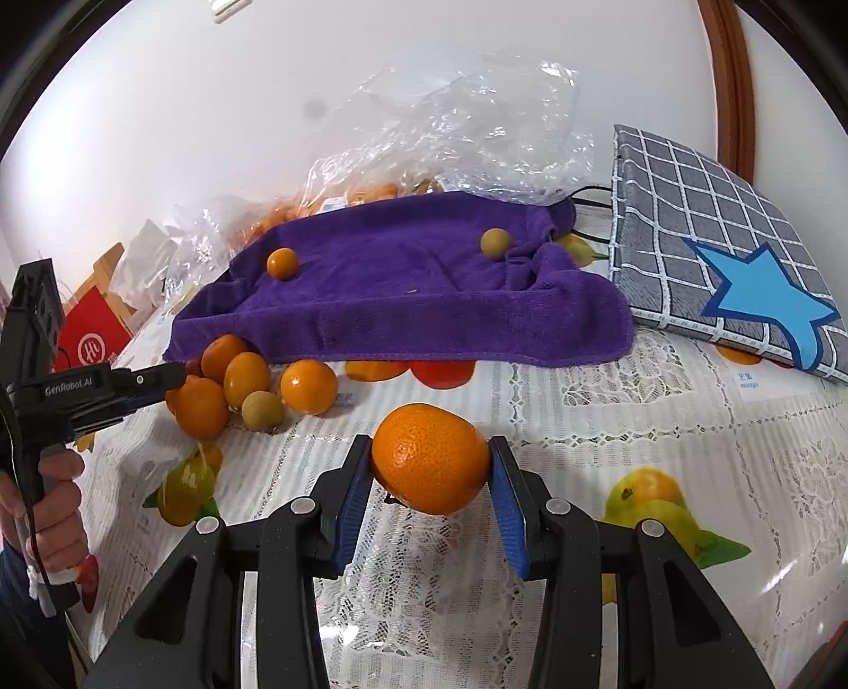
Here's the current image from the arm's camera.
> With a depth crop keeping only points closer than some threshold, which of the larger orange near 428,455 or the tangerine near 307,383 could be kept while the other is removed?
the larger orange
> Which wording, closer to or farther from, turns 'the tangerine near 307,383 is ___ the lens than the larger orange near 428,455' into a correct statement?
farther from
